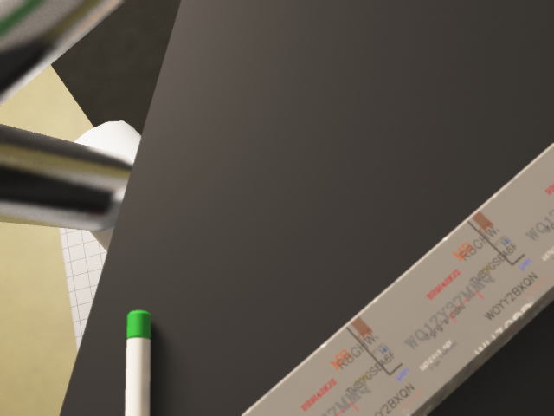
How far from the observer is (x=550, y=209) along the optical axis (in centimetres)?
29.2

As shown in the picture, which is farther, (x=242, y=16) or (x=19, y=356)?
(x=19, y=356)

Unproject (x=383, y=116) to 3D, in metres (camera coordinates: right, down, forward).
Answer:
(0.044, -0.038, 0.361)

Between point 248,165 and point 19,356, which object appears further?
point 19,356

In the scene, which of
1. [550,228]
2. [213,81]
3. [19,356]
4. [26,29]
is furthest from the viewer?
[19,356]

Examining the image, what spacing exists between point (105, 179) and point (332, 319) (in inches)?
14.50

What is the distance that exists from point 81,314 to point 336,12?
0.621 metres

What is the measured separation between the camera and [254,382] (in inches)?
12.91

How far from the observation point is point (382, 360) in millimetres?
280

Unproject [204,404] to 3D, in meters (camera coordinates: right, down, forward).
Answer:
(-0.027, 0.074, 0.327)

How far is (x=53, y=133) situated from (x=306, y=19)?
4.984 feet

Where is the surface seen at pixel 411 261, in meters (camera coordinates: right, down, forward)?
(0.052, 0.021, 0.338)

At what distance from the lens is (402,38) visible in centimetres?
37.3

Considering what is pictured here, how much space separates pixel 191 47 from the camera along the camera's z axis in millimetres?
383

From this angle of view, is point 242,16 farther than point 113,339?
Yes

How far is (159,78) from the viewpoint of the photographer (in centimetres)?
37.9

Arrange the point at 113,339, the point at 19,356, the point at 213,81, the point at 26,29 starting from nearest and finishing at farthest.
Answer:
1. the point at 113,339
2. the point at 213,81
3. the point at 26,29
4. the point at 19,356

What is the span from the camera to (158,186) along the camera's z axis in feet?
1.183

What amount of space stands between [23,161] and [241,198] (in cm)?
26.9

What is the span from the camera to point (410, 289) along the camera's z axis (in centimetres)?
28.8

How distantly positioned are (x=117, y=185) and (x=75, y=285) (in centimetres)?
28.9

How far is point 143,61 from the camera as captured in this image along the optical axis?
1214mm

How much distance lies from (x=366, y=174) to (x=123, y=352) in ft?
0.393
